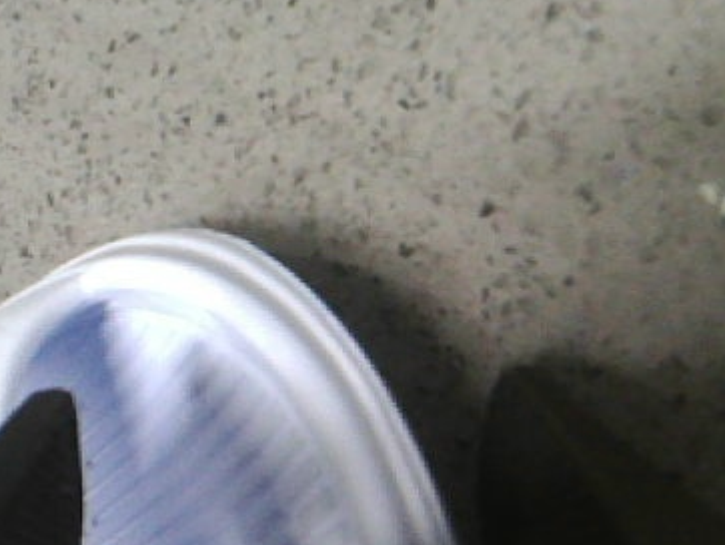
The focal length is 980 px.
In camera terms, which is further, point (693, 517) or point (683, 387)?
point (683, 387)

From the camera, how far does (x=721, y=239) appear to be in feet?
0.403

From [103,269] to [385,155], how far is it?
1.84 inches

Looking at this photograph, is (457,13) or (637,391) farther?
(457,13)

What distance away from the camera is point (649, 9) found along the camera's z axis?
0.430ft

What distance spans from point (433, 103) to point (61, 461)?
0.250 ft

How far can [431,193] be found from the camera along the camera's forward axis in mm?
146

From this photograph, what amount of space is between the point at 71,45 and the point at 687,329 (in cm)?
13.5

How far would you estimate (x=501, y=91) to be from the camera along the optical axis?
141 millimetres

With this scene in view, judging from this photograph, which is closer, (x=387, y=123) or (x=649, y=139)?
(x=649, y=139)

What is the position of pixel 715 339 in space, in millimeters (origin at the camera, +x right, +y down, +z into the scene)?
(42, 8, 122)

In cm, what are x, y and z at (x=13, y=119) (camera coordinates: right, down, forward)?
(-7.5, -3.3, 20.5)

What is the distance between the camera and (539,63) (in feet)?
0.455

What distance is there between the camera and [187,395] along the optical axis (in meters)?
0.145

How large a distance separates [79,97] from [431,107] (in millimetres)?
83

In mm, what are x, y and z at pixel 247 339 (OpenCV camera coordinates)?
(-16, 10, 140)

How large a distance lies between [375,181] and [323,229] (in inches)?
0.46

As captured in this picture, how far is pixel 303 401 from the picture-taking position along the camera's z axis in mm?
133

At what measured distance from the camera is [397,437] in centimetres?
12.9

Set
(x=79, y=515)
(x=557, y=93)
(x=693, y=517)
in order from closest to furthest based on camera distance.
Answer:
(x=693, y=517) < (x=79, y=515) < (x=557, y=93)

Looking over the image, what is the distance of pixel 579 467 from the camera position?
94 millimetres

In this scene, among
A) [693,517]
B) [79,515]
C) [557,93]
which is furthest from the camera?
[557,93]

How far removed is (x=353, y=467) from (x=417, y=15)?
0.069 m
